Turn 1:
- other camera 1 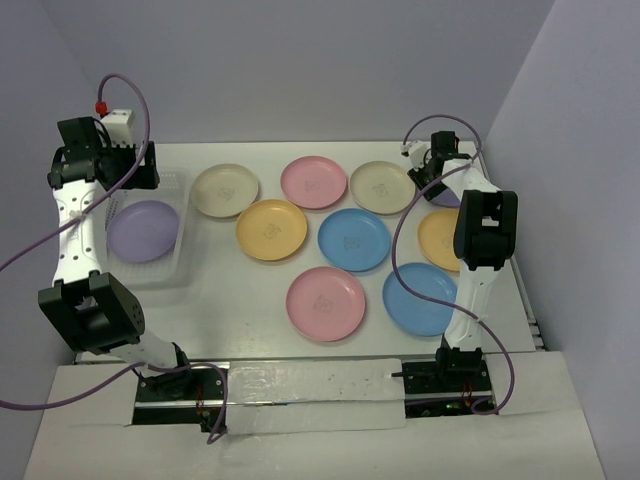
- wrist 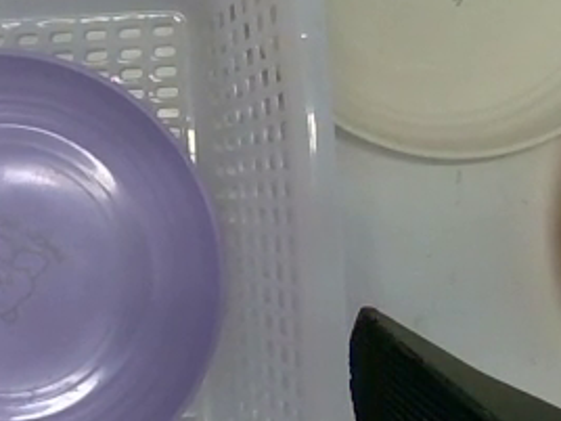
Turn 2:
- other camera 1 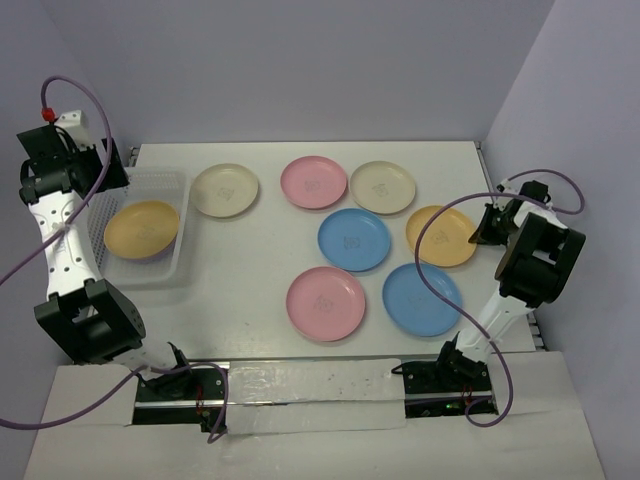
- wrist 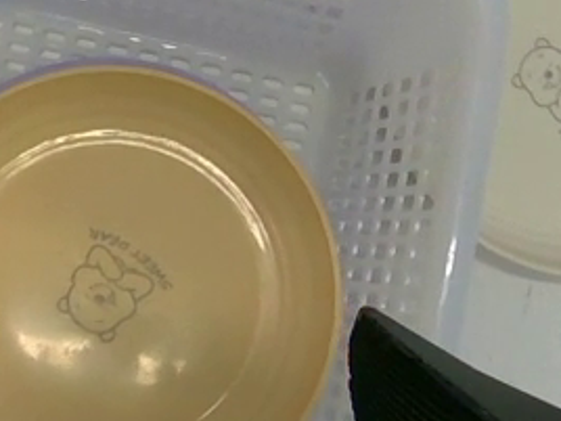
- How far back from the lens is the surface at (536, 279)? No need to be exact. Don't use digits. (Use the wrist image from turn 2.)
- Forty-four centimetres
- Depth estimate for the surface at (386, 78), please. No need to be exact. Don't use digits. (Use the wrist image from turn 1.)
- Thirty-nine centimetres
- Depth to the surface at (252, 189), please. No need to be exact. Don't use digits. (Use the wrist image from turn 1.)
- Thirty-three centimetres
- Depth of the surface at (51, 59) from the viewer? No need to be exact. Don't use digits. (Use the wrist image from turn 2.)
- Thirty-nine centimetres
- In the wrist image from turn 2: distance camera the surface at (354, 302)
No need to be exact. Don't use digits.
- Thirty-seven centimetres
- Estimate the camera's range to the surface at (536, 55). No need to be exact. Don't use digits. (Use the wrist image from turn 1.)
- Forty centimetres
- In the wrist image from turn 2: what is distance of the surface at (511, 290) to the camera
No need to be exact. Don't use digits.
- Forty-four centimetres
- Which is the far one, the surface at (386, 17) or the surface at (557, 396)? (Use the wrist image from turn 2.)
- The surface at (557, 396)
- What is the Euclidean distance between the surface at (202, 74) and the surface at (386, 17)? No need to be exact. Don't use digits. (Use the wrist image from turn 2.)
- Ten centimetres
